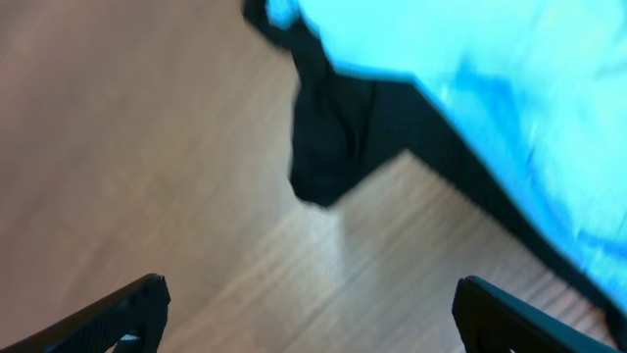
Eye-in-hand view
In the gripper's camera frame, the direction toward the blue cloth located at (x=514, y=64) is up.
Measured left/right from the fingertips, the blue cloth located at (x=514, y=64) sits 144 millimetres right.
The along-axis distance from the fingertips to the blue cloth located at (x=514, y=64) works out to 166 millimetres.
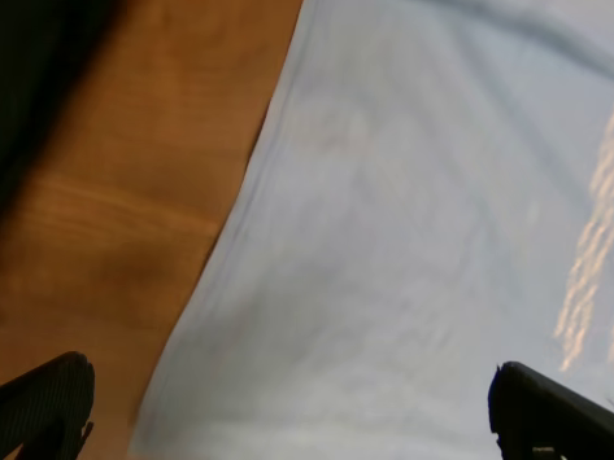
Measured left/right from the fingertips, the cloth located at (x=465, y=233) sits 119 millimetres right.
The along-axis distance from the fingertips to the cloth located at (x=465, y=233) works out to 191 millimetres.
